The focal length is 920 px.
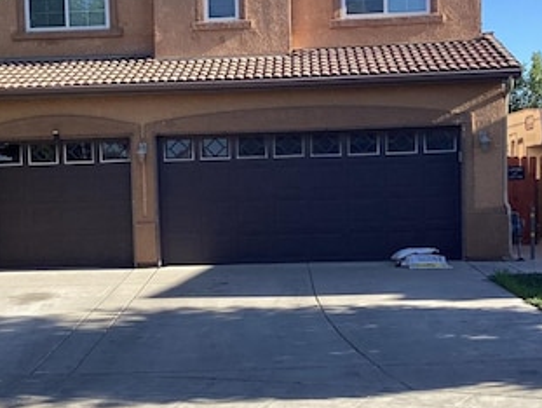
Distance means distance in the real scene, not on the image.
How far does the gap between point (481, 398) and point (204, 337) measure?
12.7 ft

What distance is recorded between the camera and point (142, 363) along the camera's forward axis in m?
9.45

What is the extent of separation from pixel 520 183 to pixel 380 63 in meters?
5.64

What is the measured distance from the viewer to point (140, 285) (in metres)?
15.0

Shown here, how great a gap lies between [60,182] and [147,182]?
1698mm

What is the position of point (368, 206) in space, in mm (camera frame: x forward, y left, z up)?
(17071, -1778, -53)

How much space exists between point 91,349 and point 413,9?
1070 cm

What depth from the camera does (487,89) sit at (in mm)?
16778

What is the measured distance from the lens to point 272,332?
1084 centimetres

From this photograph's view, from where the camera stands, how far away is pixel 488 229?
16.9 m

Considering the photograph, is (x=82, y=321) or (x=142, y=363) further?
(x=82, y=321)

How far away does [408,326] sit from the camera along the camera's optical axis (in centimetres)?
1088

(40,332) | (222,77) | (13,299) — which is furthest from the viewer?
(222,77)

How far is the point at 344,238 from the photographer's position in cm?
1705

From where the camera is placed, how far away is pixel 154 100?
664 inches

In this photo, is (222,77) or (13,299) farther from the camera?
(222,77)

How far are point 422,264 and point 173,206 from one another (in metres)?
4.67

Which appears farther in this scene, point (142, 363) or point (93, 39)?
point (93, 39)

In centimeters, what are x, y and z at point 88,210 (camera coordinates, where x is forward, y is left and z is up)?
(1721, 344, -11)

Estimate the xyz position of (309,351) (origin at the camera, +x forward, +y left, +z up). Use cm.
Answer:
(978, -40, -156)

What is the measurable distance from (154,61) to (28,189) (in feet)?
11.1

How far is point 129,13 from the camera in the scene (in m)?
18.2

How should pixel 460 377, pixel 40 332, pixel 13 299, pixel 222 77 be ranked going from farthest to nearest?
1. pixel 222 77
2. pixel 13 299
3. pixel 40 332
4. pixel 460 377
